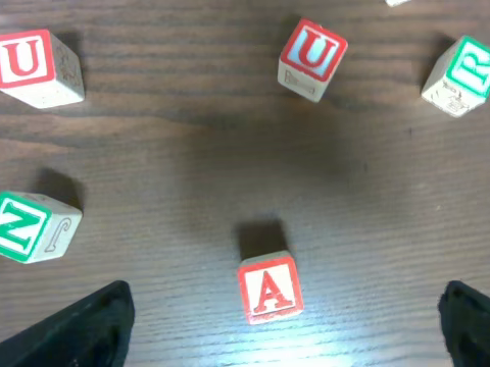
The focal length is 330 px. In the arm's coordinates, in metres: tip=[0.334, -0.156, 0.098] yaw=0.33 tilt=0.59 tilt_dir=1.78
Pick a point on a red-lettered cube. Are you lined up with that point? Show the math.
Red-lettered cube: at (271, 285)
Going straight down, the gripper lands at: (269, 268)
Offset right in the picture ≈ 0.000 m
Offset up in the picture ≈ -0.009 m
Picture right, in the arm's axes = (cos(yaw), sin(yaw)) = (cos(0.33), sin(0.33)) = (0.946, 0.324)
Picture up, in the arm's axes = (-sin(yaw), cos(yaw)) = (-0.324, 0.946)
Move = offset right × picture right + offset up × picture up = 0.000 × (0.946, 0.324) + (-0.009) × (-0.324, 0.946) = (0.003, -0.009) m
New position = tip + move = (0.334, -0.156) + (0.003, -0.009) = (0.337, -0.165) m
Length of the move = √(0.003² + (-0.009)²) = 0.009 m
Lined up (within 0.02 m)? 0.009 < 0.02, so yes
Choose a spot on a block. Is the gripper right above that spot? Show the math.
Block: at (37, 65)
Going straight down, the gripper lands at: (269, 268)
Offset right in the picture ≈ -0.126 m
Offset up in the picture ≈ 0.105 m
Picture right, in the arm's axes = (cos(yaw), sin(yaw)) = (cos(0.33), sin(0.33)) = (0.946, 0.324)
Picture up, in the arm's axes = (-sin(yaw), cos(yaw)) = (-0.324, 0.946)
Move = offset right × picture right + offset up × picture up = -0.126 × (0.946, 0.324) + 0.105 × (-0.324, 0.946) = (-0.153, 0.059) m
New position = tip + move = (0.334, -0.156) + (-0.153, 0.059) = (0.181, -0.097) m
Length of the move = √((-0.153)² + 0.059²) = 0.164 m
Lined up (within 0.02 m)? 0.164 ≥ 0.02, so no
